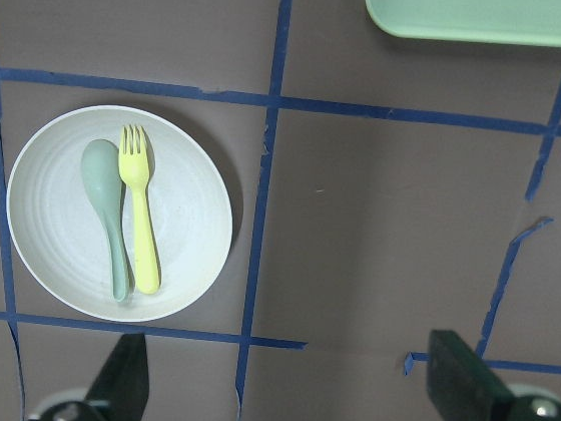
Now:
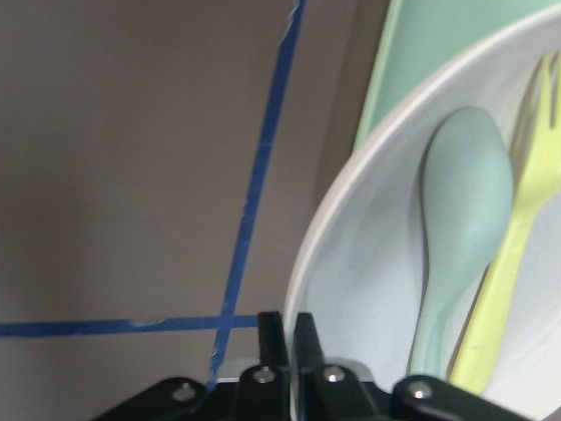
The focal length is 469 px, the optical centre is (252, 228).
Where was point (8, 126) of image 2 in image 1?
out of view
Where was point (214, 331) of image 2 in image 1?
[265, 108]
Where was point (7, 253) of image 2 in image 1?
[117, 25]
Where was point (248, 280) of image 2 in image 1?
[290, 63]
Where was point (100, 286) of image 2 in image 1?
[176, 57]
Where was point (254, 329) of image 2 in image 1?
[299, 112]
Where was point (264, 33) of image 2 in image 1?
out of view
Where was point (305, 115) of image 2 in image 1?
out of view
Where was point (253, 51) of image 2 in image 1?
out of view
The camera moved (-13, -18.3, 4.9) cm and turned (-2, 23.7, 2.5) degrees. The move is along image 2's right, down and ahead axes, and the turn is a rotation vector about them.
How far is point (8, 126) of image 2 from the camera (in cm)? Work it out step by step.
Match in image 1: out of view, so can't triangulate
Estimated depth ≈ 22.8 cm
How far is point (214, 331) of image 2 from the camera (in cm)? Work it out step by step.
Match in image 1: (265, 108)
Lens distortion: small
With the camera's turn undone = (265, 108) rotated by (2, -23.7, -2.5) degrees = (54, 84)
Shift in y = 84 − 331 = -247 px
Pixels from centre = 84 − 228 = -144 px
Depth = (focal length × move down − pixels from centre × move ahead) / shift = (469 × (-18.3) − (-144) × 4.9) / (-247) = (-8582.7 − (-705.6)) / (-247) = -7877.1 / (-247) = 31.9 cm
